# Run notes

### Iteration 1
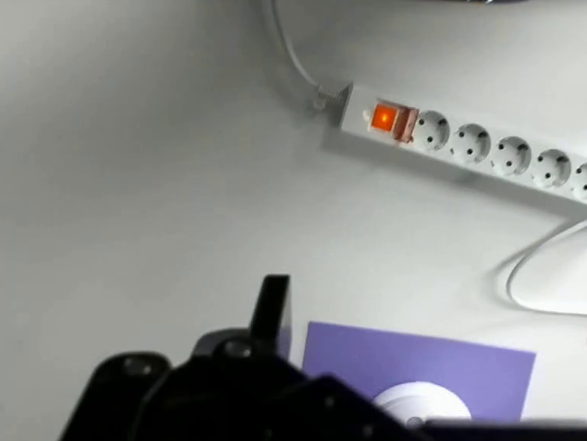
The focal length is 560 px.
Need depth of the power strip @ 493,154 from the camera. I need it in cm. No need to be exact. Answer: It's 55 cm away.
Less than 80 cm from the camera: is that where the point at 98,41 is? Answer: Yes

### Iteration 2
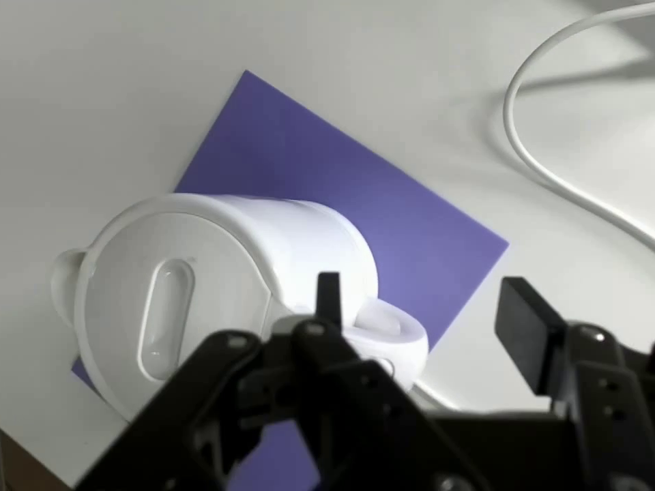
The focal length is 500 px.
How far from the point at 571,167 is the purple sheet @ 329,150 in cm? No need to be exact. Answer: It's about 18 cm.
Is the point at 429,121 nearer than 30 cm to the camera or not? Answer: No
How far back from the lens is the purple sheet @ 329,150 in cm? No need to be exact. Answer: Close to 41 cm.
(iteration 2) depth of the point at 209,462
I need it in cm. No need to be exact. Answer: 9 cm or so.
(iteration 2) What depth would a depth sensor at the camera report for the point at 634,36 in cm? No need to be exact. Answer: Roughly 34 cm.

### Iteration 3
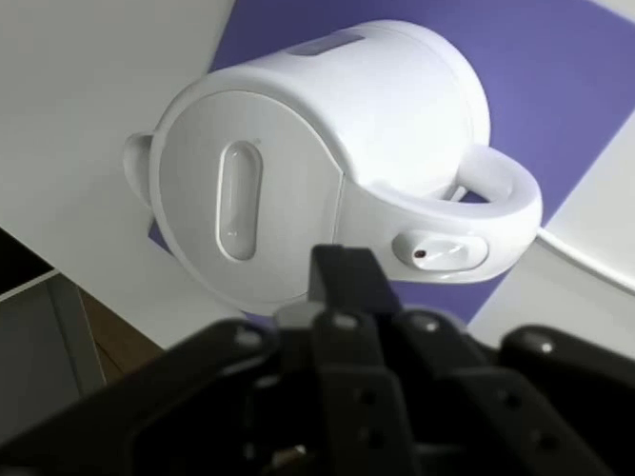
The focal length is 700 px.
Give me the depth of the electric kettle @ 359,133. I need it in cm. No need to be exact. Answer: It's roughly 31 cm from the lens.
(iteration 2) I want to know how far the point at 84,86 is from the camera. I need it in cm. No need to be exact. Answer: Roughly 48 cm.
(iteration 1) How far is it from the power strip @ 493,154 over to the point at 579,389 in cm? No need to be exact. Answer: That's roughly 30 cm.
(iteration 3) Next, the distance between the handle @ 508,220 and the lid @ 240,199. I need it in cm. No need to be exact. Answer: Best guess: 12 cm.
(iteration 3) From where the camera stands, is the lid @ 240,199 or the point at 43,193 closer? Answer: Closer: the lid @ 240,199
